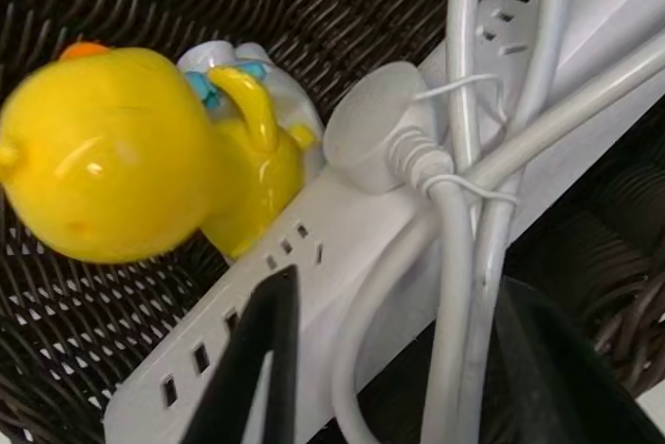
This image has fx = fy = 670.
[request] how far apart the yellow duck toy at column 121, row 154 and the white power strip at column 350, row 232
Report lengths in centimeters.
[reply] 5.8 centimeters
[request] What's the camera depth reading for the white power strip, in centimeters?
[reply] 16.7 centimeters
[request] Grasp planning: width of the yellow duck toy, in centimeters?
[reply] 7.2 centimeters
